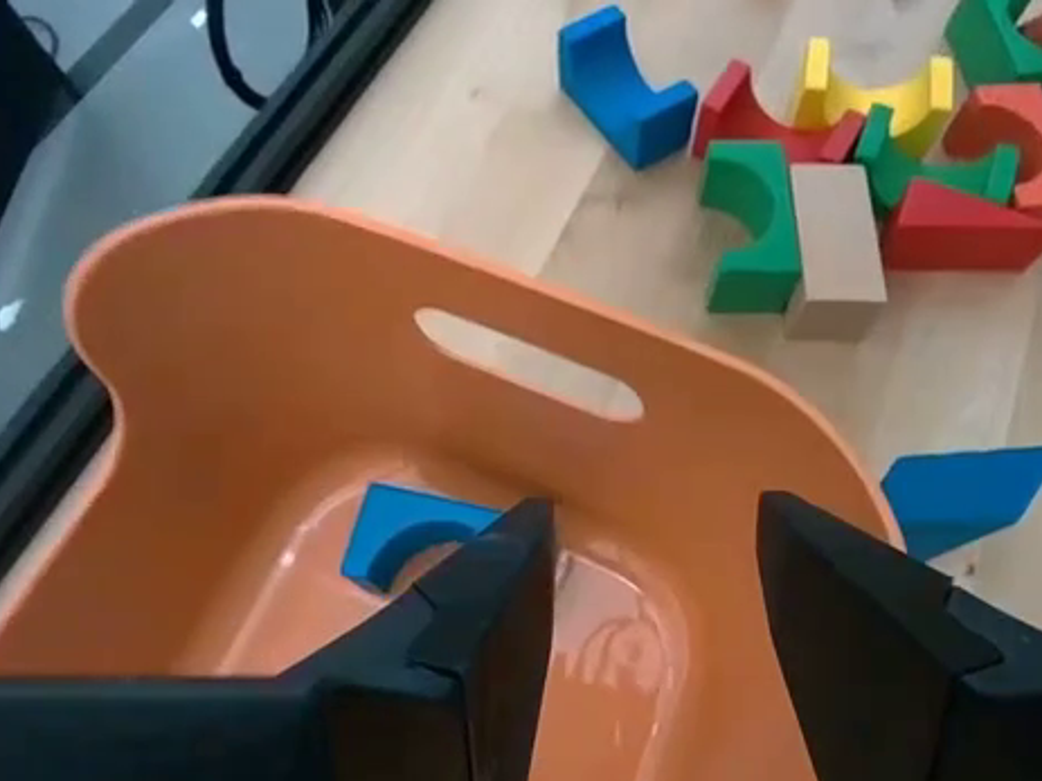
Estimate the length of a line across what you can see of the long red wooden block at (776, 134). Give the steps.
Physical size ≈ 6.0 cm
Edge pixels: (702, 102), (840, 163)
Apparent size = √((840 - 702)² + (163 - 102)²) = 151 px
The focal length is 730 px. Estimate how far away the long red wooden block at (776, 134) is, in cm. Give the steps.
Distance = focal length × physical size / apparent size = 730 × 6.0 / 151 = 29.0 cm
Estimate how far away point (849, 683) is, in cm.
7.5
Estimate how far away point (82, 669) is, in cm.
19.1
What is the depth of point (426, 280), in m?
0.165
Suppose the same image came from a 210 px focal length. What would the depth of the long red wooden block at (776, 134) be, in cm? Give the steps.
Distance = focal length × physical size / apparent size = 210 × 6.0 / 151 = 8.3 cm
